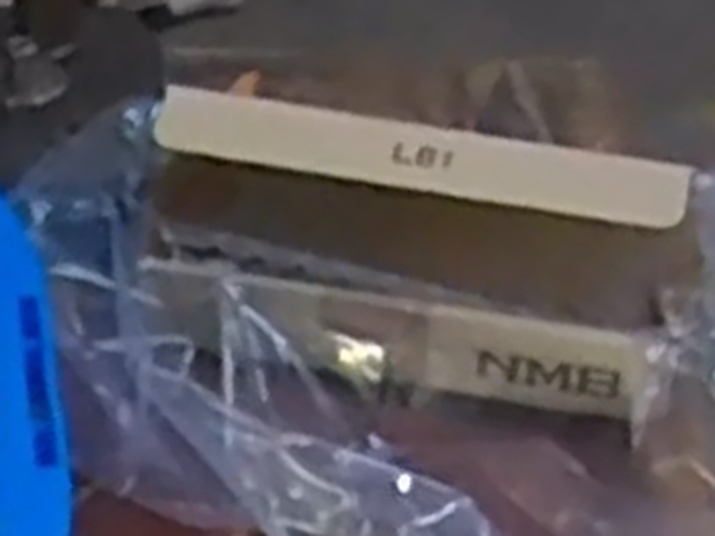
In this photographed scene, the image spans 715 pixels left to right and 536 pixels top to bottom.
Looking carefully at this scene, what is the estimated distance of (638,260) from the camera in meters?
0.655

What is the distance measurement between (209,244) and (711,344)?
0.730ft

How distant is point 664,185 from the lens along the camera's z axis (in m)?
0.639

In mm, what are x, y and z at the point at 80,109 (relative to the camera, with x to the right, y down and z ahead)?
(-142, -82, 802)

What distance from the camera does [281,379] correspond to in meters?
0.648

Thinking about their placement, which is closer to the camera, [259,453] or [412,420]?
[259,453]

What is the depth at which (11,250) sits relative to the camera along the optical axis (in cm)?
60.4

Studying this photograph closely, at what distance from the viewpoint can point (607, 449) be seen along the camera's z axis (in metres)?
0.647

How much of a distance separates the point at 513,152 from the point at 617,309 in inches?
3.80

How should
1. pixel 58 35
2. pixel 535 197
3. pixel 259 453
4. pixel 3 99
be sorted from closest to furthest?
1. pixel 259 453
2. pixel 535 197
3. pixel 3 99
4. pixel 58 35

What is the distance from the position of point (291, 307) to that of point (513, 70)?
1.022ft

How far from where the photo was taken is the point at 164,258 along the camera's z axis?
0.684 meters

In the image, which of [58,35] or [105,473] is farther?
[58,35]

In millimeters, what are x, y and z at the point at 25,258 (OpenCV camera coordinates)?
(-126, -4, 593)

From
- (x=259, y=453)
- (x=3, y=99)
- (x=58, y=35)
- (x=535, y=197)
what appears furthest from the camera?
(x=58, y=35)

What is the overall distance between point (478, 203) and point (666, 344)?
0.323ft

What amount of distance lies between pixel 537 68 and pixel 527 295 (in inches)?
10.31

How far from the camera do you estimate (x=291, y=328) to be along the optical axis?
2.198 ft

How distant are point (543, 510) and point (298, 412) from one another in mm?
121

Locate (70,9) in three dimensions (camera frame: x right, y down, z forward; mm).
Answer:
(-160, -145, 869)

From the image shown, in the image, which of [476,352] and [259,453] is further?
[476,352]

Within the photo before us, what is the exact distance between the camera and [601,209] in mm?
633

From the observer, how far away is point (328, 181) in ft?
2.199
